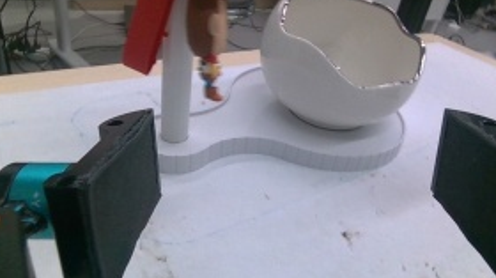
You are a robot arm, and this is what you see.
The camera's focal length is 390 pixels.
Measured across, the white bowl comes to 130 mm.
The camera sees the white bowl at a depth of 374 mm.
